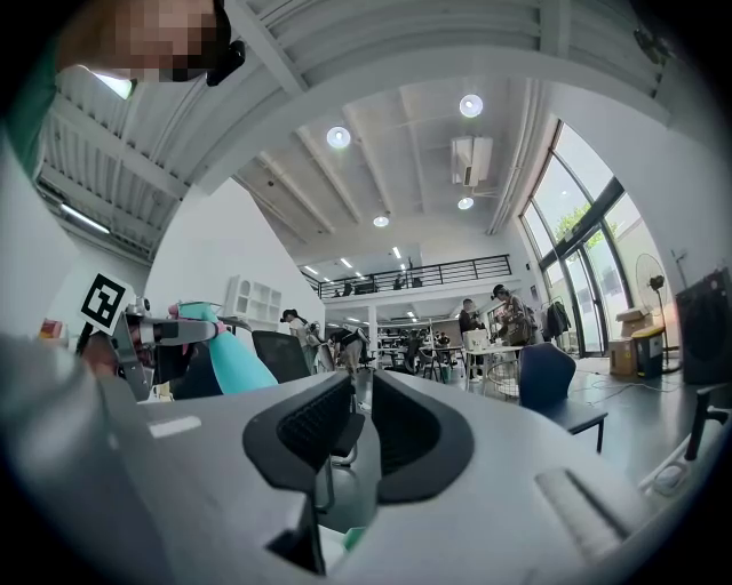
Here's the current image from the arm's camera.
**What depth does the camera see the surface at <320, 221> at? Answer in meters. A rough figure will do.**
About 6.3 metres.

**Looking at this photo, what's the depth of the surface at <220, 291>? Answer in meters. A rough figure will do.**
About 2.1 metres.

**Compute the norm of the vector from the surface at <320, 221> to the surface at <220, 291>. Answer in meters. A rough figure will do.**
About 4.9 metres.

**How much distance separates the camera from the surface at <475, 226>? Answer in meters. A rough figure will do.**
About 5.4 metres.

